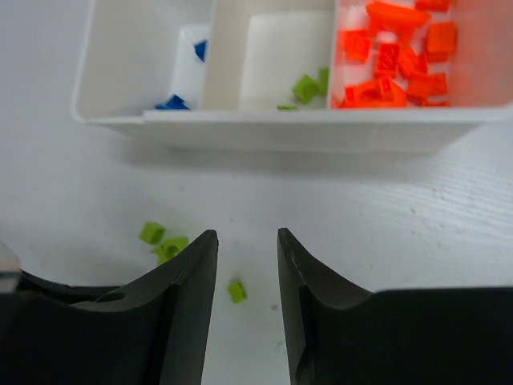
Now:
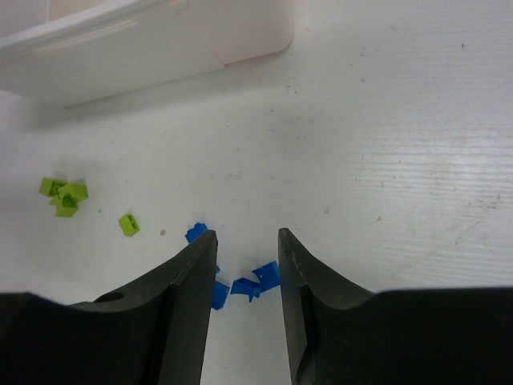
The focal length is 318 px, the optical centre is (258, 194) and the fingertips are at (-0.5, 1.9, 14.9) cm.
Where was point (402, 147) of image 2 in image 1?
out of view
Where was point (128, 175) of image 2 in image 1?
[240, 238]
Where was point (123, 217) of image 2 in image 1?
[232, 283]
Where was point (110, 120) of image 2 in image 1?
[224, 175]
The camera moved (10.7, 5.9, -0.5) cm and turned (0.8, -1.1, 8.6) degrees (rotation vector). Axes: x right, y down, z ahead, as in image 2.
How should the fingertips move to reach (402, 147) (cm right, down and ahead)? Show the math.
In image 1: out of view, so can't triangulate
Depth ~ 19.7 cm
Right of the camera = (x - centre x) * depth / focal length = (402 - 258) * 19.7 / 318 = 8.9 cm
Down from the camera = (y - centre y) * depth / focal length = (147 - 194) * 19.7 / 318 = -2.9 cm
From the fingertips = (right, down, depth) - fingertips = (8.9, -2.9, 19.7) - (-0.5, 1.9, 14.9) = (9.4, -4.8, 4.8) cm
Between the fingers? no
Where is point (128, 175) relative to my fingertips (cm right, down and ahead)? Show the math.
In image 1: (240, 238)
Lens distortion: small
Without the rotation = (240, 238) rotated by (-0.8, 1.1, -8.6) degrees = (253, 244)
Parallax in x = 253 - 128 = 125 px
Pixels from centre = 253 - 258 = -5 px
Depth = (focal length * move right - pixels from centre * move ahead) / parallax = (318 * 10.7 - (-5) * (-0.5)) / 125 = (3402.6 - 2.5) / 125 = 3400.1 / 125 = 27.2 cm
Right of the camera = (x - centre x) * depth / focal length = (128 - 258) * 27.2 / 318 = -11.1 cm
Down from the camera = (y - centre y) * depth / focal length = (175 - 194) * 27.2 / 318 = -1.6 cm
From the fingertips = (right, down, depth) - fingertips = (-11.1, -1.6, 27.2) - (-0.5, 1.9, 14.9) = (-10.6, -3.5, 12.3) cm
Between the fingers? no
